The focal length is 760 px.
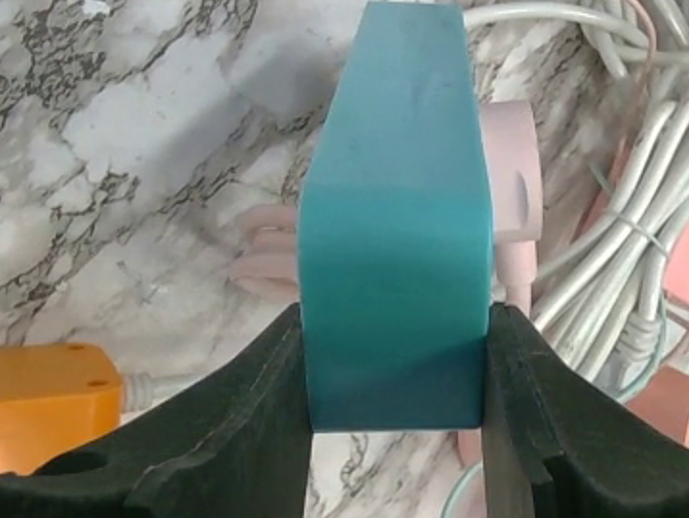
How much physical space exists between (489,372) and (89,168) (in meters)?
0.184

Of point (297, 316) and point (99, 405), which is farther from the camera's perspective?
point (99, 405)

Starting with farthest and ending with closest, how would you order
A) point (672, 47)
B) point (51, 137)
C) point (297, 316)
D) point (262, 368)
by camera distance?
point (672, 47), point (51, 137), point (297, 316), point (262, 368)

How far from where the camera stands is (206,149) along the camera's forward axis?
10.82 inches

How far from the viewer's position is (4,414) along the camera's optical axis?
21.6 cm

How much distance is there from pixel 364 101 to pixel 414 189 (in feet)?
0.131

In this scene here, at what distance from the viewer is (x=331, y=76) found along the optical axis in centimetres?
29.1

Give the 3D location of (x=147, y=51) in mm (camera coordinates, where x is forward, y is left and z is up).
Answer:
(260, 65, 70)

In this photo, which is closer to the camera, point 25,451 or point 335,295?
point 335,295

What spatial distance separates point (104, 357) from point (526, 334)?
172mm

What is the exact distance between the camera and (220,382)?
0.104 metres

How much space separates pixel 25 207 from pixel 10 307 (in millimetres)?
33

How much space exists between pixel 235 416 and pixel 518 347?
46 mm

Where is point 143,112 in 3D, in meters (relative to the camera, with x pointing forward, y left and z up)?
(0.263, 0.067, 0.050)

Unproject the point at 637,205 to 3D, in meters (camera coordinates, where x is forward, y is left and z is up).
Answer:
(0.284, -0.115, 0.021)

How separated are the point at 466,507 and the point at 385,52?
0.253 meters

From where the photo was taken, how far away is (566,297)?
0.915 feet

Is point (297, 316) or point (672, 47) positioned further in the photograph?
point (672, 47)

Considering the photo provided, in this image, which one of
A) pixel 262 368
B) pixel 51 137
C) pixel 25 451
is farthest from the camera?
pixel 51 137

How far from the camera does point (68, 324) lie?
0.265 meters

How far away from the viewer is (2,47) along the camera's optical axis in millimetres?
241

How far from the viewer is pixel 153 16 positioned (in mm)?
258

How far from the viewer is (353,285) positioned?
12.2 centimetres
